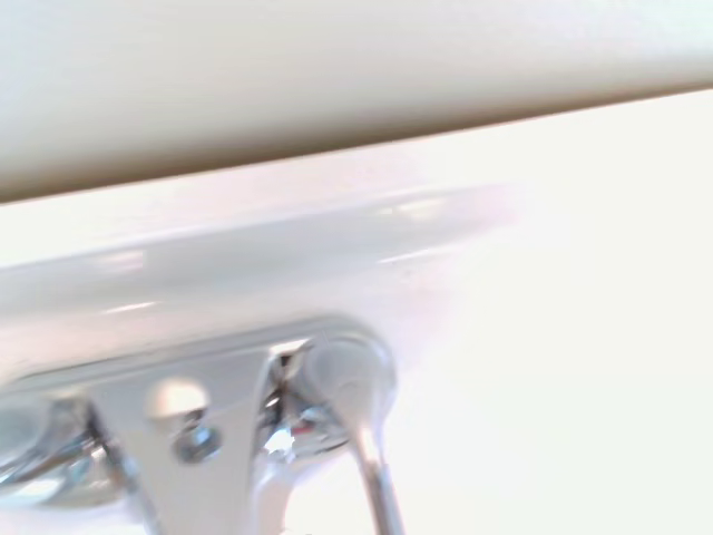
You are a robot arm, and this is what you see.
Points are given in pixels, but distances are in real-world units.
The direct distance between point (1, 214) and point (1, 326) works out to 1.8 inches.
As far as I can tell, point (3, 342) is 9.9 inches from the camera.
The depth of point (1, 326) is 9.9 inches.
